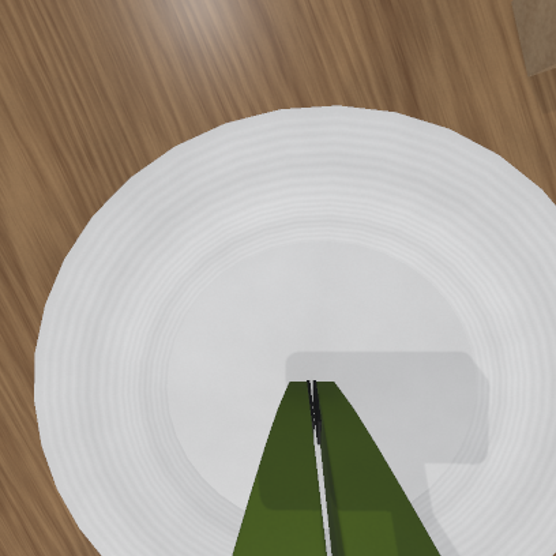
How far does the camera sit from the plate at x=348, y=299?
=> 14.3 cm
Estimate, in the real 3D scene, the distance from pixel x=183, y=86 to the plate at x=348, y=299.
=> 9.9 cm
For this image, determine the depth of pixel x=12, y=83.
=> 13.2 cm
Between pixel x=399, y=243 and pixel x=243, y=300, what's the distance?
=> 6.2 cm
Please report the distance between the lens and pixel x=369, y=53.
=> 12.8 cm
